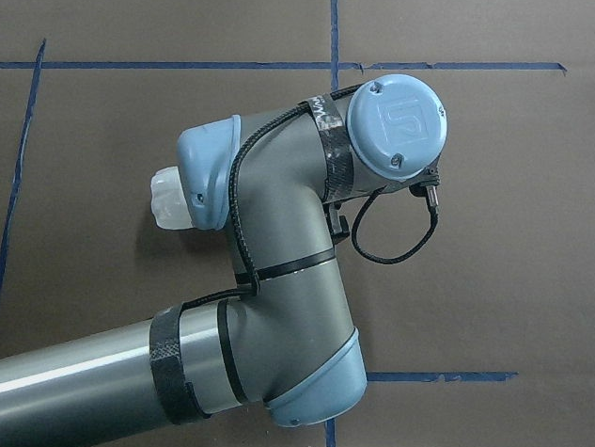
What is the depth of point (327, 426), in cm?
73.8
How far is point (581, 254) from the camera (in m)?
0.811
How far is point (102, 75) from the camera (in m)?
0.890
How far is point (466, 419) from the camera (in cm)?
74.1
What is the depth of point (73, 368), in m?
0.446
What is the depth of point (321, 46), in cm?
90.3
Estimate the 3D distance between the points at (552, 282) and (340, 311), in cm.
42.0
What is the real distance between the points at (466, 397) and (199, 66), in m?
0.540
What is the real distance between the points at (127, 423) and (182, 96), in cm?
51.4
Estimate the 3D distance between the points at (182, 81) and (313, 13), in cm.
20.5
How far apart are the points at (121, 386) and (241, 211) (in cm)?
14.0
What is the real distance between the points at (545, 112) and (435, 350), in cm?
34.2
